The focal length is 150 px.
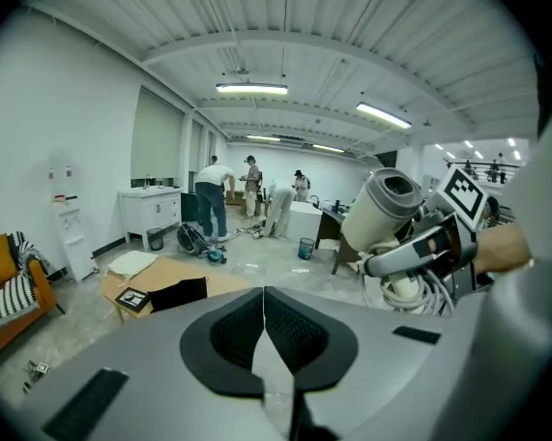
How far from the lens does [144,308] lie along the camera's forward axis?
460 mm

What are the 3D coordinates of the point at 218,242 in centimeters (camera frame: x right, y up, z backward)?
(-91.4, -35.4, -222.4)

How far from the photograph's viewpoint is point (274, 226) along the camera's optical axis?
2789mm

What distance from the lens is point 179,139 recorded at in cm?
271.4

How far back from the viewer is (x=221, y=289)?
741 millimetres

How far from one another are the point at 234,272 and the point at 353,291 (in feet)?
4.538

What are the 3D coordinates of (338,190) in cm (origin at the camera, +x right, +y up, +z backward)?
(240.2, 115.1, -532.0)

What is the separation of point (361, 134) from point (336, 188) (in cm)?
207.1

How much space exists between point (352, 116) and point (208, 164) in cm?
430.8

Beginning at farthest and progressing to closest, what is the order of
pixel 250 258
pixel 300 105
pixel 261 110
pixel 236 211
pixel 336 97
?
1. pixel 236 211
2. pixel 261 110
3. pixel 300 105
4. pixel 336 97
5. pixel 250 258

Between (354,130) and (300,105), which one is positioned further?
(354,130)

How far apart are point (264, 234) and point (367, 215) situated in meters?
2.567

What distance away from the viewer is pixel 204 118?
326.1 cm

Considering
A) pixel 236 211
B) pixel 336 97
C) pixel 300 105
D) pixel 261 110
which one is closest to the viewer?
pixel 336 97

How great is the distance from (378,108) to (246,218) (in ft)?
11.873

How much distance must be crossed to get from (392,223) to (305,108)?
11.971 feet

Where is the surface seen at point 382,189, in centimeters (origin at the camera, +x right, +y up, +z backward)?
(13.0, 3.8, -15.7)

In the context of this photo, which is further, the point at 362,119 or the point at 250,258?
the point at 362,119

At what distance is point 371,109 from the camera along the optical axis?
6.220 ft

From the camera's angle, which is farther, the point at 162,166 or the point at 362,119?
the point at 362,119

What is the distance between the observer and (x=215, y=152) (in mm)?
4340

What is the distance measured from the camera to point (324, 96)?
2301mm

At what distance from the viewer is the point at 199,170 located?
12.643 feet
